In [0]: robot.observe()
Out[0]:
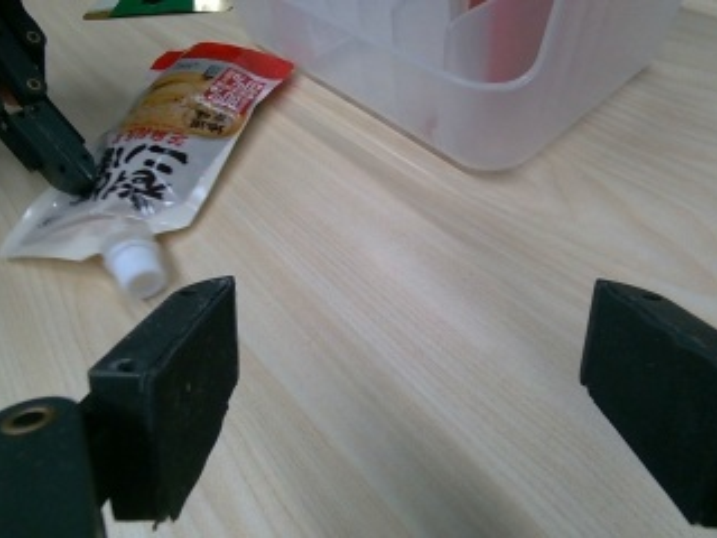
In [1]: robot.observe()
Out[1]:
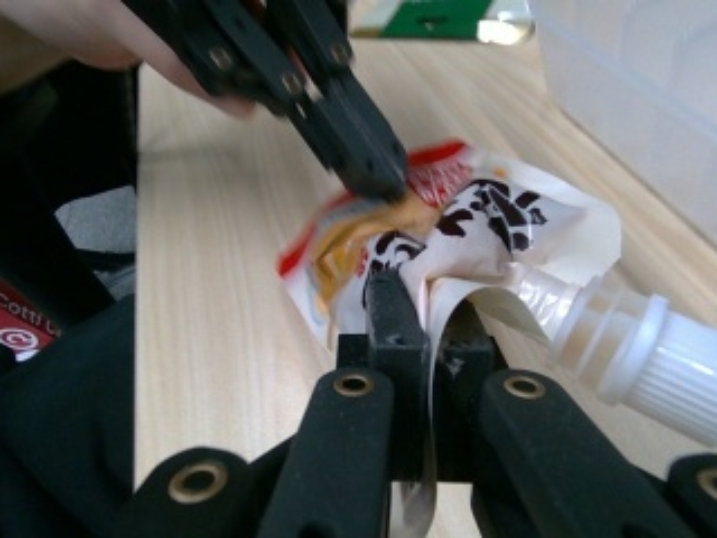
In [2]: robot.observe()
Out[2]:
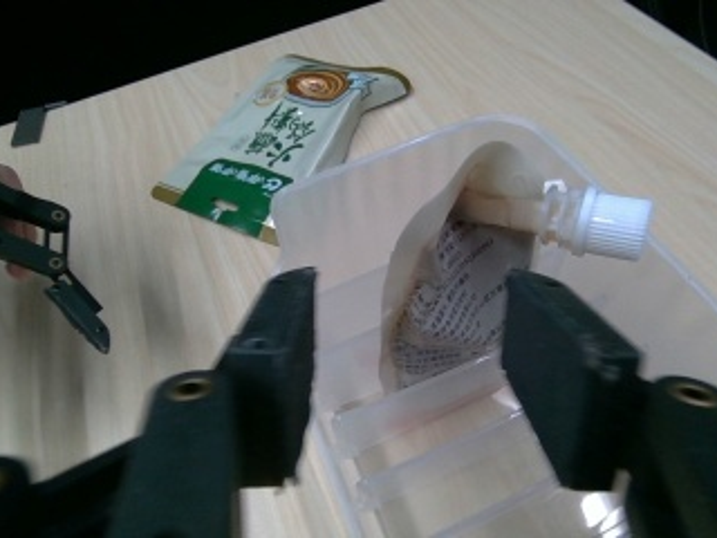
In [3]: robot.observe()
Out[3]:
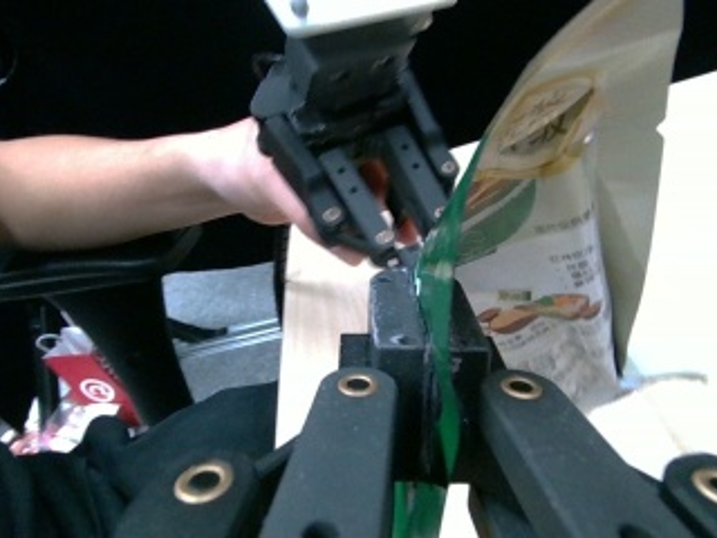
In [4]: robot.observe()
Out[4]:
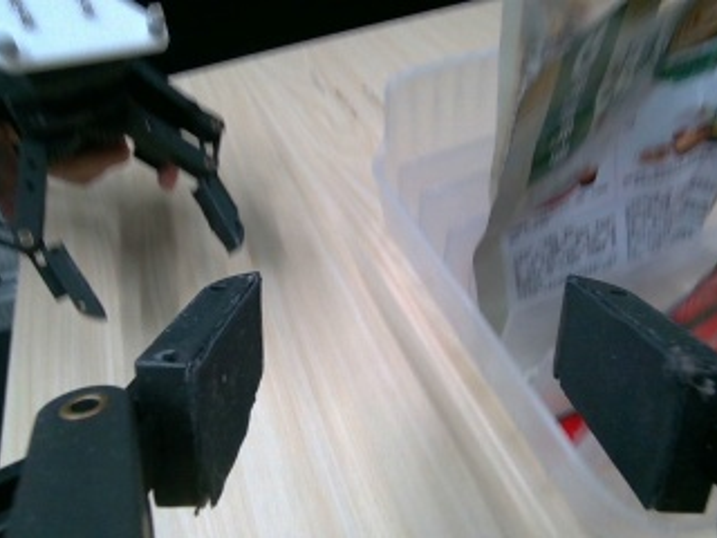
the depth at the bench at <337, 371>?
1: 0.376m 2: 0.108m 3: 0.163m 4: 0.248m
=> 4
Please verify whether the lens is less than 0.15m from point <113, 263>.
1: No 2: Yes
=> 1
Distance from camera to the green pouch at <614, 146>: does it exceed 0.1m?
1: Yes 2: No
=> 1
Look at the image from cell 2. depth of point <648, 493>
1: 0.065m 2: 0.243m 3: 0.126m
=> 1
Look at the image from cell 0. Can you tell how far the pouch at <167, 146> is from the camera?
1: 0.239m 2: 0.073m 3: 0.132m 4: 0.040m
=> 1
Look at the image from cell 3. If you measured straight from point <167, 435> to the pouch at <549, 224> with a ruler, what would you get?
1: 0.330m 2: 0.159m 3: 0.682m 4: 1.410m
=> 1
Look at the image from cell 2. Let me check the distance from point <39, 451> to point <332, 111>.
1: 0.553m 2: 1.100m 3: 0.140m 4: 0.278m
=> 4
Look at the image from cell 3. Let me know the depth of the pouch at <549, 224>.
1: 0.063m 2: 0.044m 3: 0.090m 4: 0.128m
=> 4
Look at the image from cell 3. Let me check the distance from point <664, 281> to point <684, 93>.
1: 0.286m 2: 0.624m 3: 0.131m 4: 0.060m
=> 1
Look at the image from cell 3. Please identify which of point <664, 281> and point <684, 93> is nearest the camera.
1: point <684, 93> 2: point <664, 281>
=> 2
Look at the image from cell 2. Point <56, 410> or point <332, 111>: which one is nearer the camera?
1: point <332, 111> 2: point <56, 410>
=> 2
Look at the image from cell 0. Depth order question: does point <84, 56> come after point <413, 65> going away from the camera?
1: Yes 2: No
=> 1
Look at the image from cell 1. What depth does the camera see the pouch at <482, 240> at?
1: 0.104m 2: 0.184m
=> 1
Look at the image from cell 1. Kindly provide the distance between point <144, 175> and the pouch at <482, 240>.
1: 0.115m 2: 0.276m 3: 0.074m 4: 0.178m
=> 2
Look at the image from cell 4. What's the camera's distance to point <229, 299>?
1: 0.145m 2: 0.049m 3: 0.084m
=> 3
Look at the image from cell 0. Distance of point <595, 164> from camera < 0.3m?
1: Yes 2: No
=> 1
